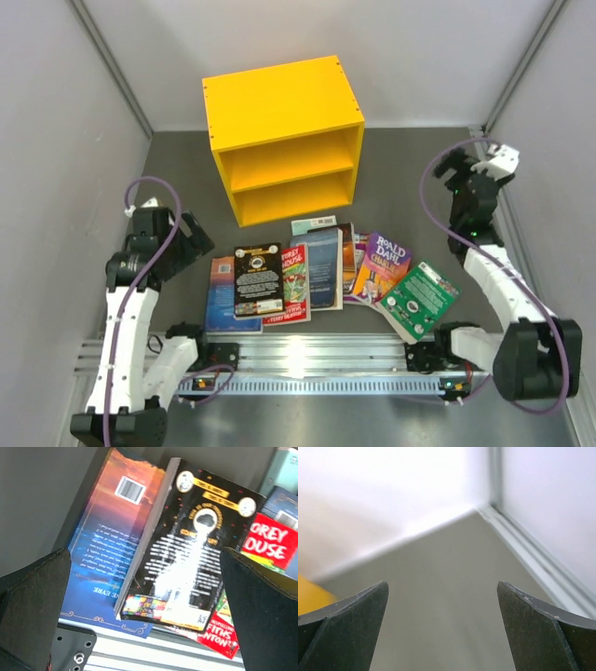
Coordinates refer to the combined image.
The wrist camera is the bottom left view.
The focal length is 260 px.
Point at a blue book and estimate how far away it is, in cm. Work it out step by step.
Position in the image: (109, 540)
Edges: (105, 627), (125, 452)
Size in the image = √((125 − 105)² + (627 − 452)²) = 176 px
Real size ≈ 21.6 cm
Distance from the camera = focal length × real size / size in the image = 260 × 21.6 / 176 = 31.9 cm
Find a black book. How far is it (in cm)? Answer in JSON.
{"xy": [192, 553], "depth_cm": 31.5}
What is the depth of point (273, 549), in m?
0.327
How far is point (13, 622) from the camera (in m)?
0.087
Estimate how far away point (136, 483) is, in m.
0.291
